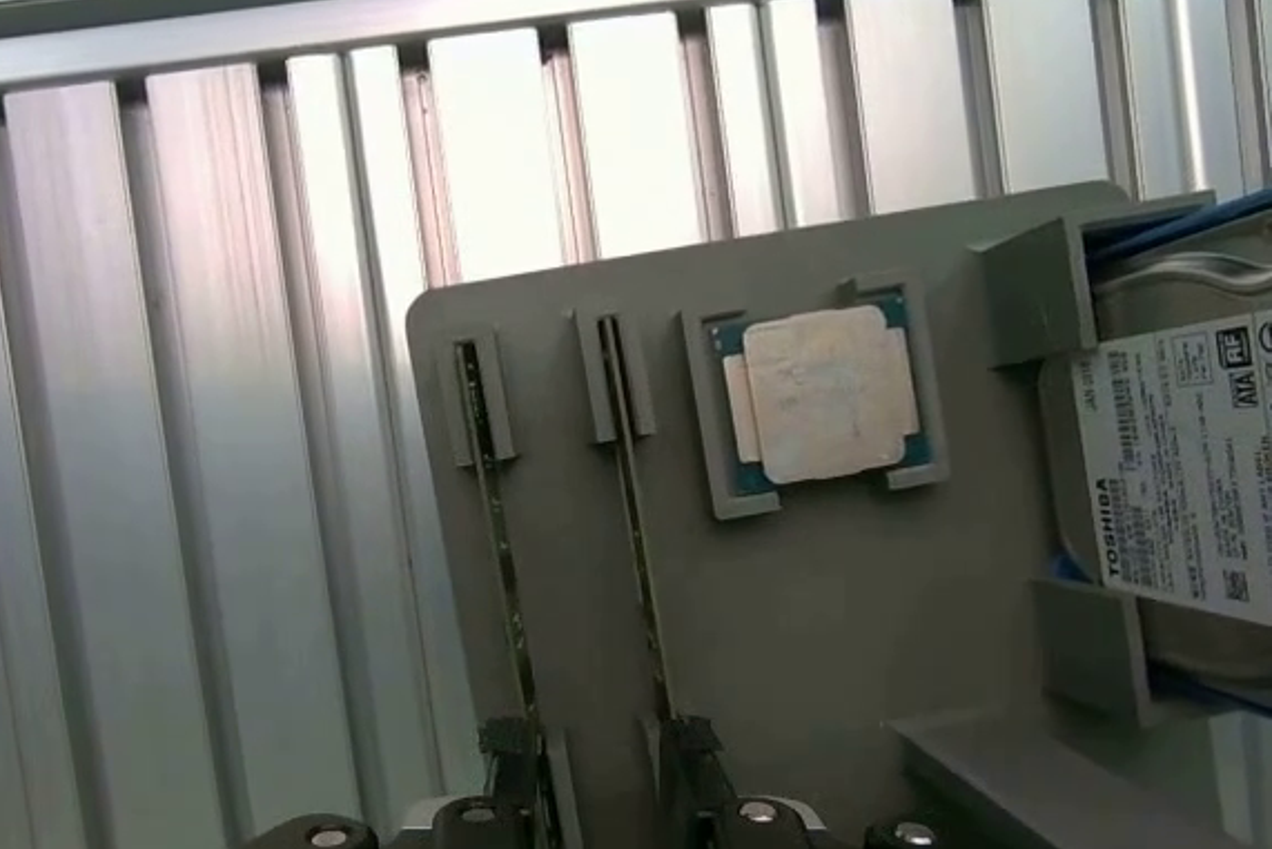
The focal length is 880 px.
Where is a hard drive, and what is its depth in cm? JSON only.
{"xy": [1184, 482], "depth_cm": 18.9}
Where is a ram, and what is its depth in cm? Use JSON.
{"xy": [640, 549], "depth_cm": 23.2}
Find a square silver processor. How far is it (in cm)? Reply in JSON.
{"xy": [818, 393], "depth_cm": 23.0}
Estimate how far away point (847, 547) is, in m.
0.24
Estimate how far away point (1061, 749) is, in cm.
22.0
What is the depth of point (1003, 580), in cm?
24.5
